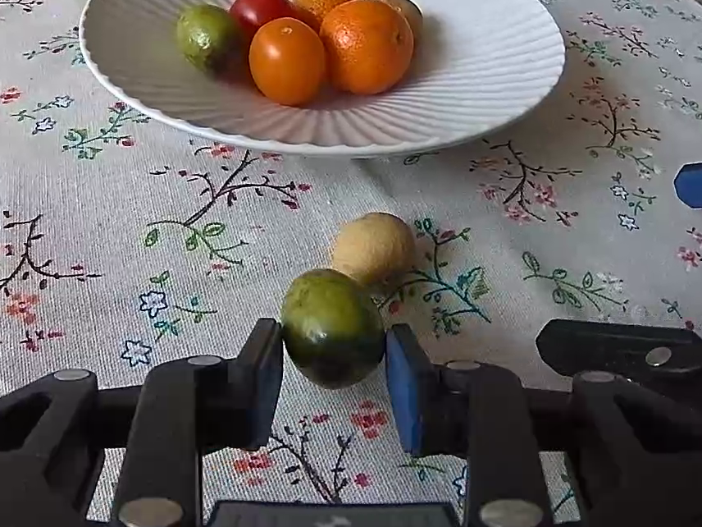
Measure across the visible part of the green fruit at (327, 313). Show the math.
True span ≈ 3.0 cm
Edge pixels: (315, 270), (348, 385)
Span in pixels = √((348 - 315)² + (385 - 270)²) = 120 px
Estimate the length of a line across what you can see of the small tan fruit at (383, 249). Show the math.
True span ≈ 2.6 cm
Edge pixels: (332, 249), (414, 249)
Span in pixels = 414 - 332 = 82 px
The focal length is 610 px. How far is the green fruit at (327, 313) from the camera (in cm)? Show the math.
Depth = focal length · true span / span in pixels = 610 · 3.0 / 120 = 15.2 cm
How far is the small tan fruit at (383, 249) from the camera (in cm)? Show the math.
Depth = focal length · true span / span in pixels = 610 · 2.6 / 82 = 19.3 cm
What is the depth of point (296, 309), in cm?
15.0
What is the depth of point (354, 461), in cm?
15.5
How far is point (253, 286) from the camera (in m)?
0.193
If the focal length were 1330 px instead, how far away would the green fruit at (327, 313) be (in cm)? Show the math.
Depth = focal length · true span / span in pixels = 1330 · 3.0 / 120 = 33.2 cm
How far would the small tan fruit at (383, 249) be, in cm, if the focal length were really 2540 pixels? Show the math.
Depth = focal length · true span / span in pixels = 2540 · 2.6 / 82 = 80.5 cm
